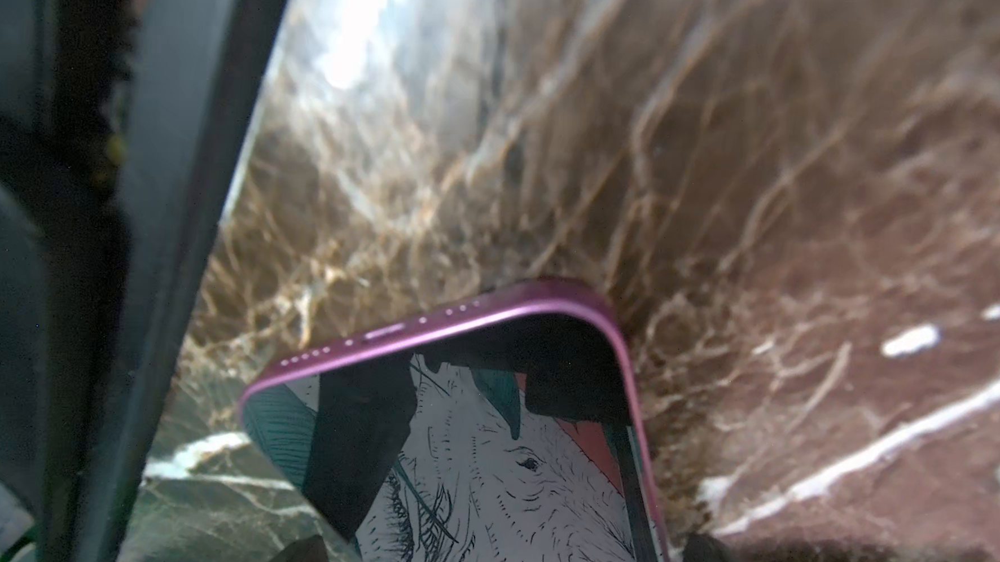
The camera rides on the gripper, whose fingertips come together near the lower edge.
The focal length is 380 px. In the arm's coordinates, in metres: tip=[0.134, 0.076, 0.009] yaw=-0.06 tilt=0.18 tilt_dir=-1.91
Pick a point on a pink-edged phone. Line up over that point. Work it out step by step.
Pink-edged phone: at (454, 430)
Going straight down, the gripper lands at: (503, 537)
Error right in the image ≈ -0.011 m
Error up in the image ≈ 0.035 m
Image right, in the arm's axes = (cos(yaw), sin(yaw)) = (cos(-0.06), sin(-0.06)) = (0.998, -0.060)
Image up, in the arm's axes = (-sin(yaw), cos(yaw)) = (0.060, 0.998)
Move = error right * image right + error up * image up = -0.011 * (0.998, -0.060) + 0.035 * (0.060, 0.998) = (-0.009, 0.036) m
Goal = tip + move = (0.134, 0.076) + (-0.009, 0.036) = (0.125, 0.112) m
Length of the move = sqrt((-0.009)^2 + 0.036^2) = 0.037 m
Lined up before the move (within 0.02 m)? 0.037 >= 0.02, so no
